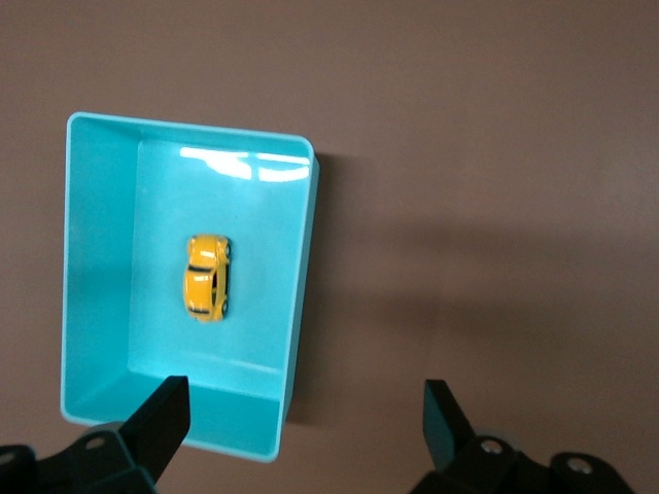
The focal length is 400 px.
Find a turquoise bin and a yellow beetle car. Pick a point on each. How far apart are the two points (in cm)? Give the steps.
Turquoise bin: at (151, 184), depth ≈ 48.2 cm
Yellow beetle car: at (207, 272), depth ≈ 45.5 cm
Difference in the image plane ≈ 13.0 cm
Depth difference = 48.2 - 45.5 = 2.7 cm
Total distance = √(difference in the image plane² + depth difference²) = √(13.0² + 2.7²) = 13.3 cm
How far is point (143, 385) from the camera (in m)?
0.498
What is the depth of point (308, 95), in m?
0.445
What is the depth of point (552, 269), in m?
0.440
